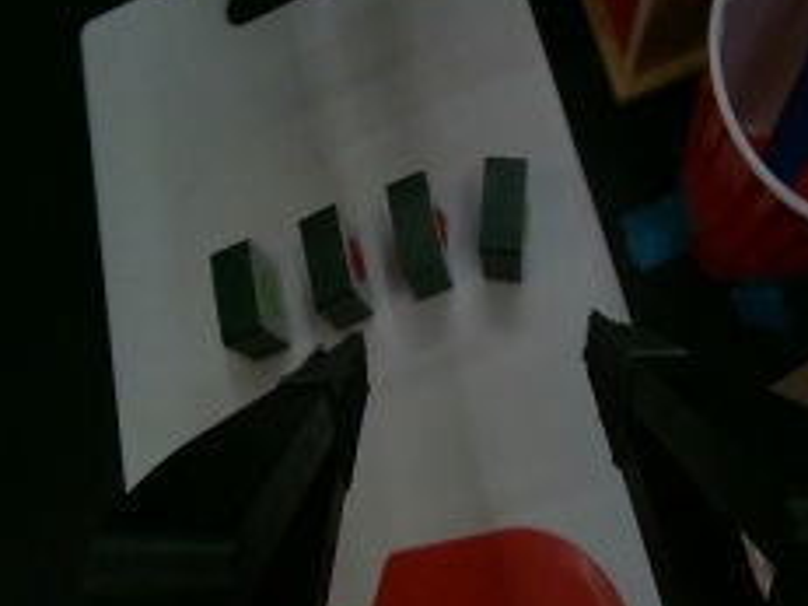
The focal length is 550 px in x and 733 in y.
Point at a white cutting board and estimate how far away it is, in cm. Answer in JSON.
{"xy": [208, 134], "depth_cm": 34.2}
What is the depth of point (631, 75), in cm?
30.6
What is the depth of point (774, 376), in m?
0.263
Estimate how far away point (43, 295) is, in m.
0.332
